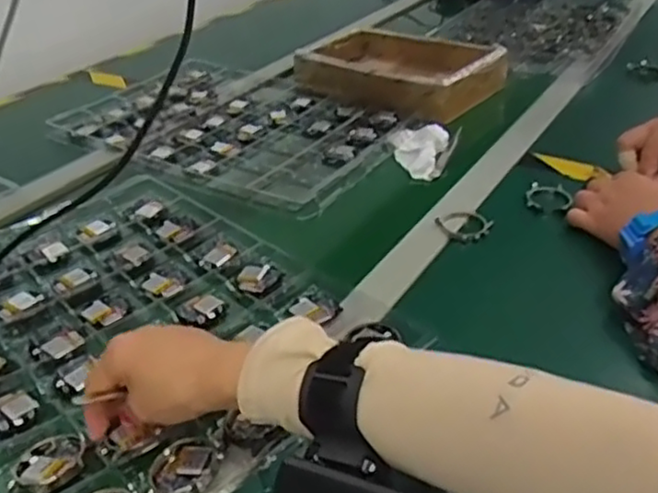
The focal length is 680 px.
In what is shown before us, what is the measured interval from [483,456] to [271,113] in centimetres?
73.3

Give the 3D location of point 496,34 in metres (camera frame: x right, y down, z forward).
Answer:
(0.300, -0.381, 1.225)

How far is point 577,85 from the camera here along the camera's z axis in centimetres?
102.6

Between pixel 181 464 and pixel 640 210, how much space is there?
1.455 feet

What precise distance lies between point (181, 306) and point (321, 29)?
100.1 centimetres

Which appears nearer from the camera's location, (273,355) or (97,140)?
(273,355)

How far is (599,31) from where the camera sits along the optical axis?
3.804 feet

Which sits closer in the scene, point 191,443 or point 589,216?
point 191,443

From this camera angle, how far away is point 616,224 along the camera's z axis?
2.067ft

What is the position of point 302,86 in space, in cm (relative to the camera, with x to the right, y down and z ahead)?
(-4.0, -24.2, 103.4)

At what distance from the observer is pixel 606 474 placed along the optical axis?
26.0cm

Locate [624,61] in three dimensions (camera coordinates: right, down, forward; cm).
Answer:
(45.3, -28.4, 104.7)

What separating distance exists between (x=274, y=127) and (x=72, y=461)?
0.572 m

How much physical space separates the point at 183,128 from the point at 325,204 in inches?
11.04

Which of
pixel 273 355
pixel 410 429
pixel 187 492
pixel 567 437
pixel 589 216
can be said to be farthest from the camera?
pixel 589 216

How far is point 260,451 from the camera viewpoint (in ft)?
1.471

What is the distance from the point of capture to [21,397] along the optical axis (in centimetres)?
50.8

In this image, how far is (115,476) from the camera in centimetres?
44.4

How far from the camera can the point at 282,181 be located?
2.597ft

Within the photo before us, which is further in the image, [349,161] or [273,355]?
[349,161]

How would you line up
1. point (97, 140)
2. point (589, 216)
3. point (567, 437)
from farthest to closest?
point (97, 140)
point (589, 216)
point (567, 437)

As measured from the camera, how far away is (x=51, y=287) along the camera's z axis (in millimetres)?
628

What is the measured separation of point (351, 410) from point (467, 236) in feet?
1.193
